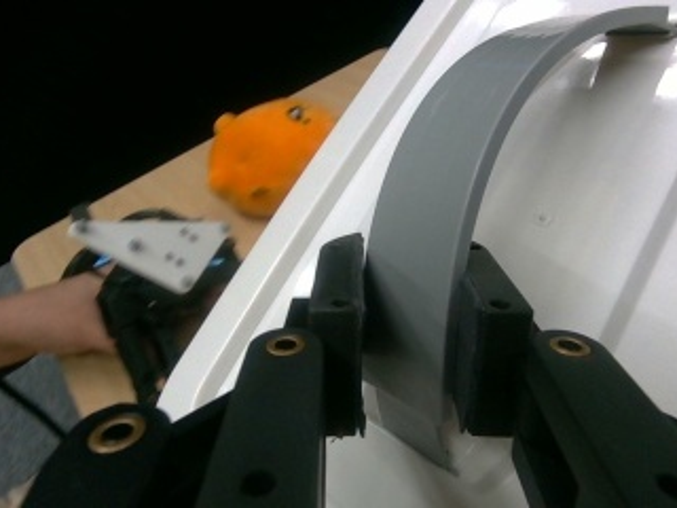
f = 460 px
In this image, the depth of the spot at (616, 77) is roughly 15.6 cm.
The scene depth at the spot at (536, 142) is 16.1 cm.
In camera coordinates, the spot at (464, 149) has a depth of 8.7 cm.
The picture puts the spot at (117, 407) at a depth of 6.4 cm.
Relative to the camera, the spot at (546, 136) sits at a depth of 16.0 cm.
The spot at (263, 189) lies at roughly 44.0 cm from the camera.
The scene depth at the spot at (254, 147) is 44.0 cm.
